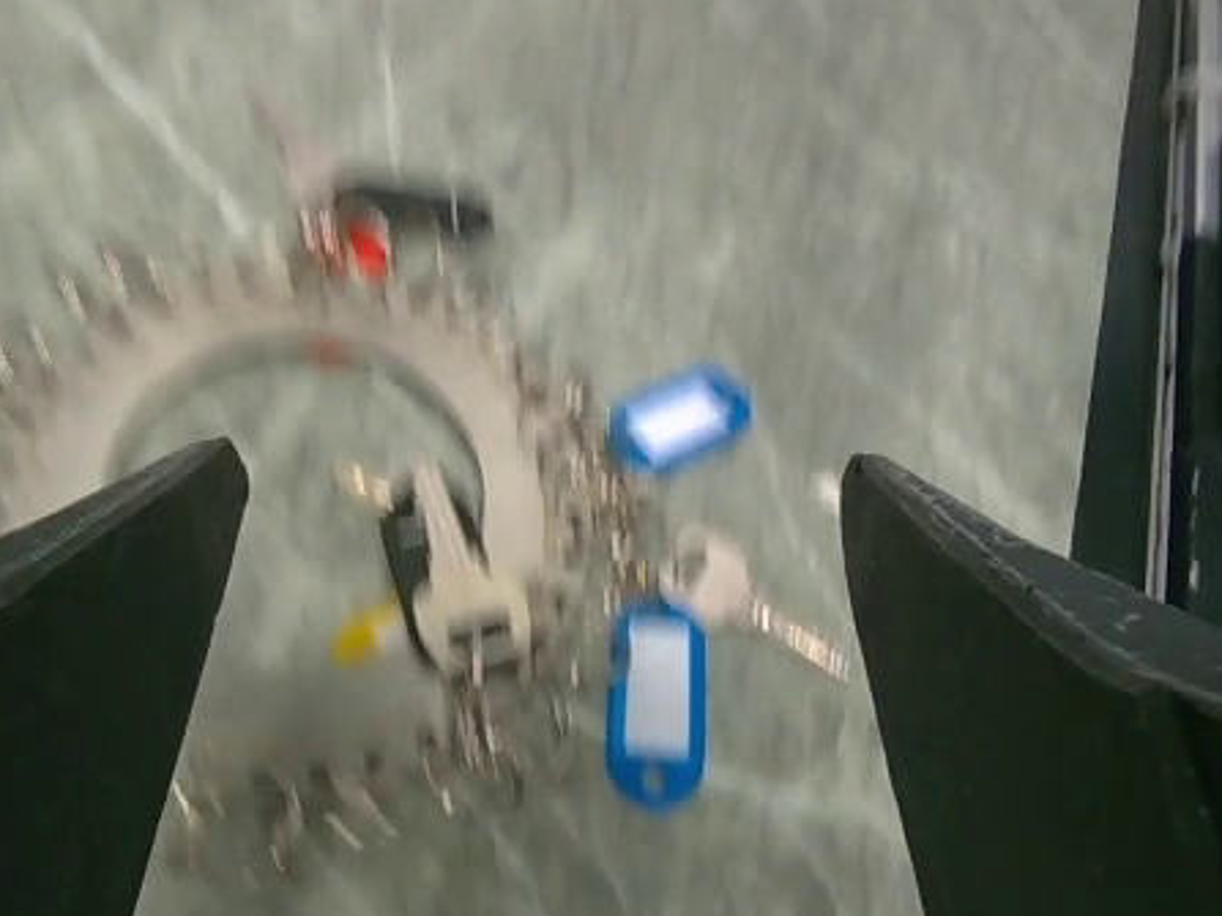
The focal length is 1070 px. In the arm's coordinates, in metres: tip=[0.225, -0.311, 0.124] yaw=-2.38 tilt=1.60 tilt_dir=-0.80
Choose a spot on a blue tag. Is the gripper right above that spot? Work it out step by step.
Blue tag: at (657, 698)
Going straight down, the gripper lands at: (435, 754)
Offset right in the picture ≈ 0.049 m
Offset up in the picture ≈ 0.017 m
Picture right, in the arm's axes = (cos(yaw), sin(yaw)) = (cos(-2.38), sin(-2.38)) = (-0.724, -0.690)
Picture up, in the arm's axes = (-sin(yaw), cos(yaw)) = (0.690, -0.724)
Move = offset right · picture right + offset up · picture up = 0.049 · (-0.724, -0.690) + 0.017 · (0.690, -0.724) = (-0.024, -0.046) m
Goal = tip + move = (0.225, -0.311) + (-0.024, -0.046) = (0.201, -0.357) m
Length of the move = √((-0.024)² + (-0.046)²) = 0.052 m
Lined up (within 0.02 m)? 0.052 ≥ 0.02, so no
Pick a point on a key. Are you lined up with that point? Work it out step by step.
Key: at (720, 594)
Going straight down, the gripper lands at: (435, 754)
Offset right in the picture ≈ 0.067 m
Offset up in the picture ≈ 0.047 m
Picture right, in the arm's axes = (cos(yaw), sin(yaw)) = (cos(-2.38), sin(-2.38)) = (-0.724, -0.690)
Picture up, in the arm's axes = (-sin(yaw), cos(yaw)) = (0.690, -0.724)
Move = offset right · picture right + offset up · picture up = 0.067 · (-0.724, -0.690) + 0.047 · (0.690, -0.724) = (-0.016, -0.080) m
Goal = tip + move = (0.225, -0.311) + (-0.016, -0.080) = (0.209, -0.391) m
Length of the move = √((-0.016)² + (-0.080)²) = 0.082 m
Lined up (within 0.02 m)? 0.082 ≥ 0.02, so no
